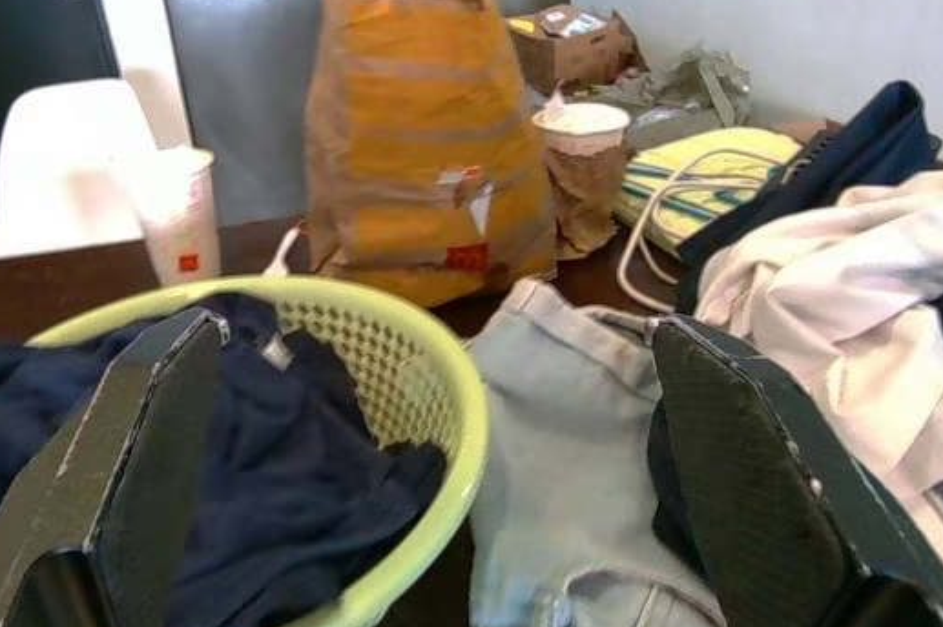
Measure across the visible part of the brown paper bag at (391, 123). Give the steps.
Real span: about 17.8 cm
Edge pixels: (307, 123), (528, 123)
Span in the image = 528 - 307 = 221 px
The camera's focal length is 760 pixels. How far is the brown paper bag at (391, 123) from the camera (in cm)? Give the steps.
Depth = focal length * real span / span in the image = 760 * 17.8 / 221 = 61.2 cm
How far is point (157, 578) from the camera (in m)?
0.08
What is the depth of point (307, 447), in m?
0.41
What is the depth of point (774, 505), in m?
0.08
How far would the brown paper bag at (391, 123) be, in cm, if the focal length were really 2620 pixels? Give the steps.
Depth = focal length * real span / span in the image = 2620 * 17.8 / 221 = 211.0 cm
